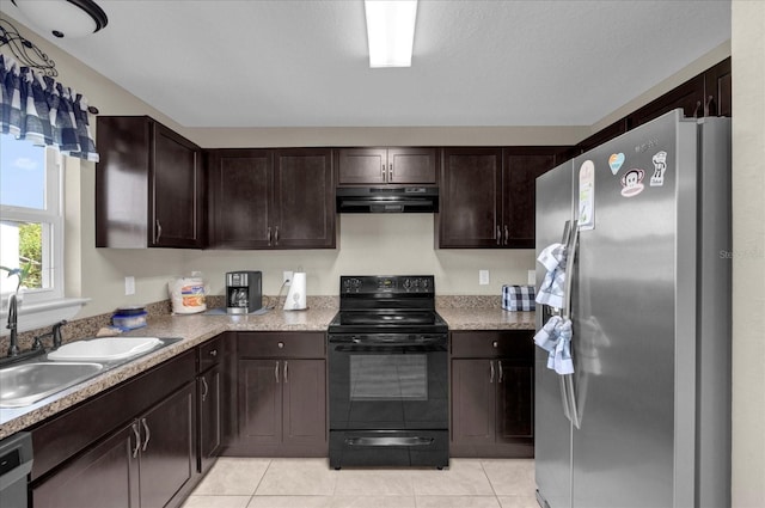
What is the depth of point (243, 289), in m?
2.773
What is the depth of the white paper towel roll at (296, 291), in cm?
290.6
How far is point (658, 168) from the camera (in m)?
1.055
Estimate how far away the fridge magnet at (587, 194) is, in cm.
139.9
